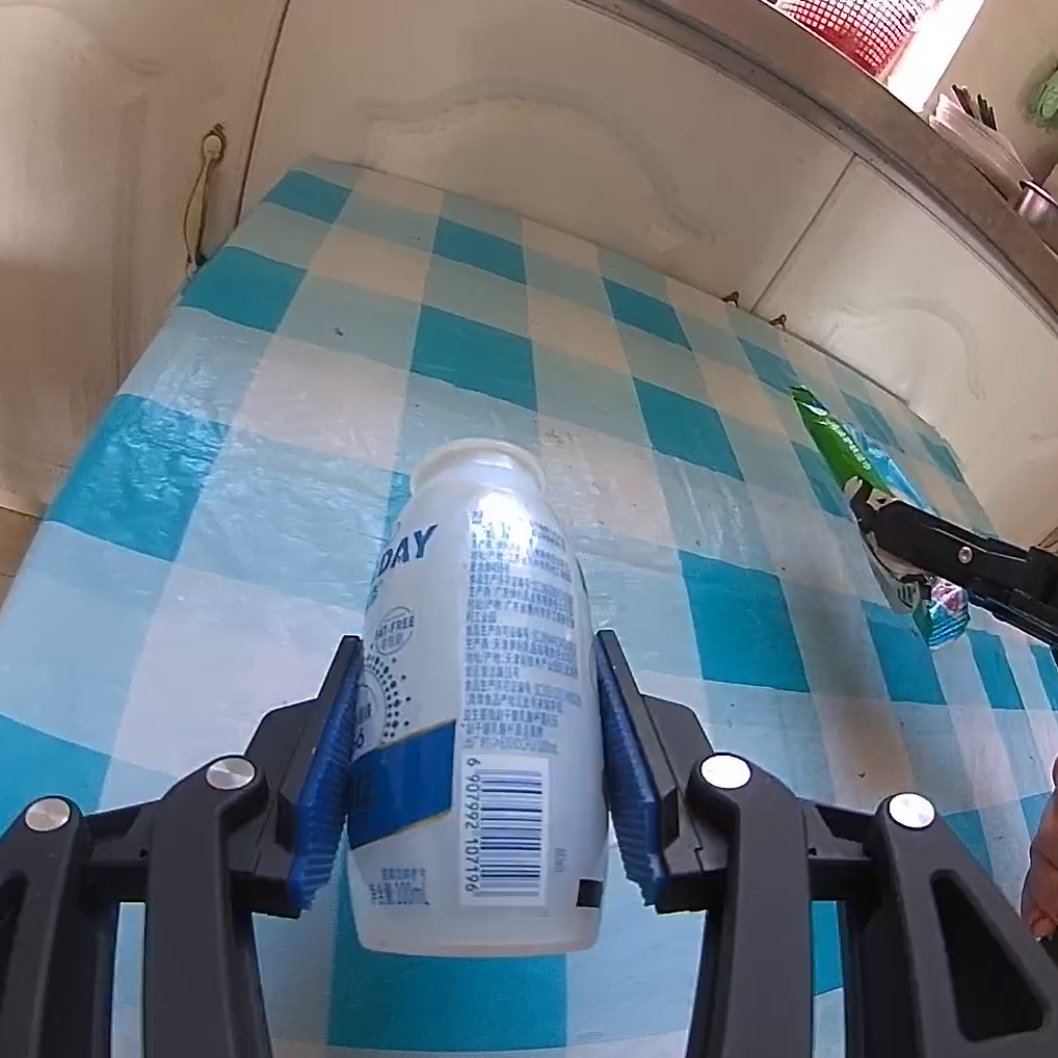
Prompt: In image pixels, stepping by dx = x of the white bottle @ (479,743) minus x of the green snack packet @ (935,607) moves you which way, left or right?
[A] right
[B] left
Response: [B]

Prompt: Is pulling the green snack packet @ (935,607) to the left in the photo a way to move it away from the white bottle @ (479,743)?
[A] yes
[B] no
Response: [B]

